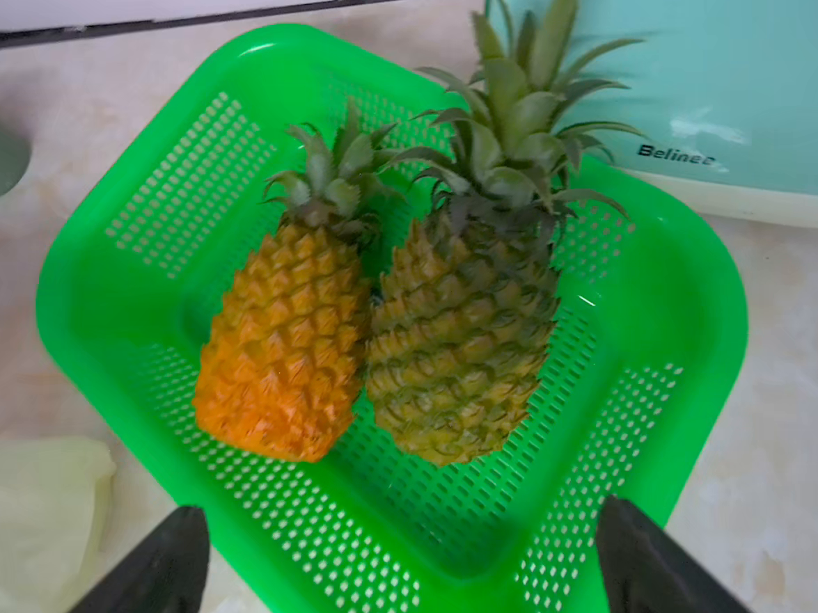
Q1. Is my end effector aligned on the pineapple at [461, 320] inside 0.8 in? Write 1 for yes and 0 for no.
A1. 0

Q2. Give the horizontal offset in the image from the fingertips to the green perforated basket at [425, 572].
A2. Right 1.3 cm.

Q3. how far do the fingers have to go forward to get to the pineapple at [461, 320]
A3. 12.5 cm.

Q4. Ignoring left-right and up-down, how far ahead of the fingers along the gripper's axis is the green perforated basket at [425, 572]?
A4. 11.3 cm.

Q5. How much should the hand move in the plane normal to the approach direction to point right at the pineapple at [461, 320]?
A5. Right 2.7 cm; down 3.4 cm.

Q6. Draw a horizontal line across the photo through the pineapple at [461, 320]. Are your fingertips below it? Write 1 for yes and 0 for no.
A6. 1.

